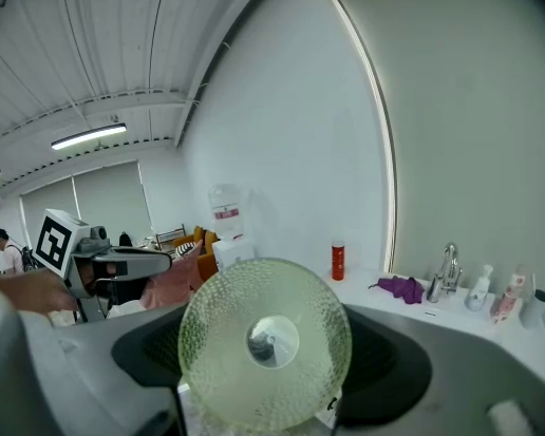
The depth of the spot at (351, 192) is 694 mm.
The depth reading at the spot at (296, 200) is 974 mm.
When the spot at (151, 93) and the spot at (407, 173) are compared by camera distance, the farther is the spot at (151, 93).
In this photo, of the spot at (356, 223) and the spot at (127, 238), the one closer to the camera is the spot at (356, 223).
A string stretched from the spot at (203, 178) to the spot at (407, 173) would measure 2447 mm.
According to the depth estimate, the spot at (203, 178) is 2325 mm from the camera.
